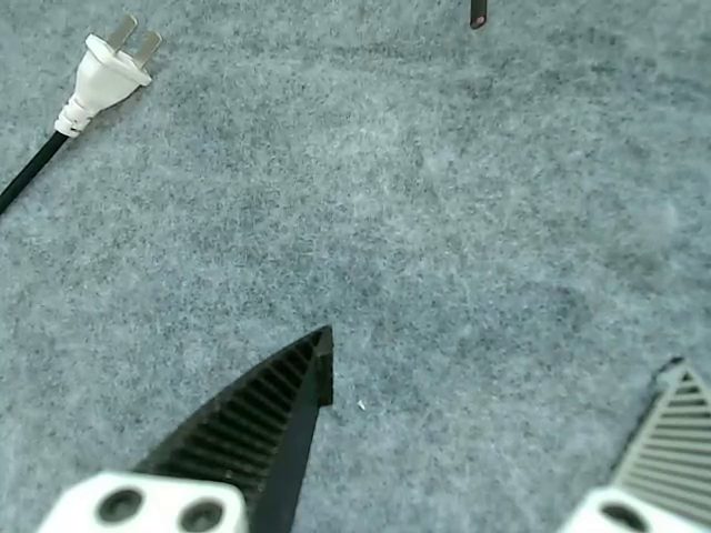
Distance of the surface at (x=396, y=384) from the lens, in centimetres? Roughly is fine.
Roughly 14 centimetres.
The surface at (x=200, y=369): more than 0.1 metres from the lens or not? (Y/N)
Y
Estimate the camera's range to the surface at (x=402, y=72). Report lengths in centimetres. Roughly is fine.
The surface at (x=402, y=72) sits about 16 centimetres away.
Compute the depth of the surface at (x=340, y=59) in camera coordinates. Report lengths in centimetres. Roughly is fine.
It's about 17 centimetres away.
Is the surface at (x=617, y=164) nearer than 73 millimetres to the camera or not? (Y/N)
N
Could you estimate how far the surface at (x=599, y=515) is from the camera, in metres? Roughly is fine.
It's about 0.07 metres away.
